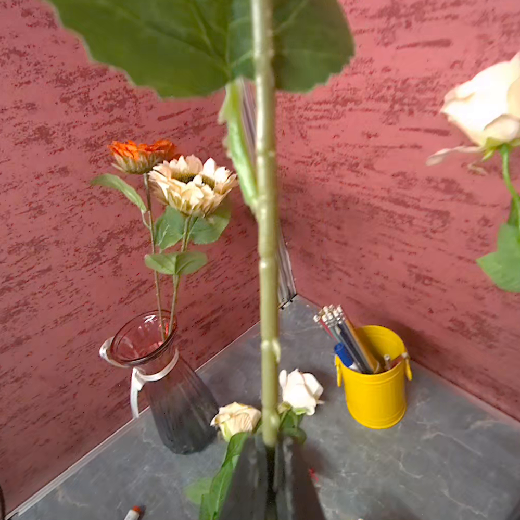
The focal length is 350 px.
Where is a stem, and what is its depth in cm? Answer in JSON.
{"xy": [518, 203], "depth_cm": 28.4}
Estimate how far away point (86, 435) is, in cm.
66.9
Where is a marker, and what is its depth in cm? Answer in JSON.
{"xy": [132, 517], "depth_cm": 50.4}
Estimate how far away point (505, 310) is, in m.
0.451
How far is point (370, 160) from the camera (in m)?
0.505
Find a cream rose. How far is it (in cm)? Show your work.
Pixel: (490, 107)
Opposite edges: (464, 83), (501, 143)
Span in pixels = sqrt((501 - 464)^2 + (143 - 83)^2) = 70 px
Actual span ≈ 5.2 cm
Distance = focal length * actual span / span in pixels = 350 * 5.2 / 70 = 26.0 cm
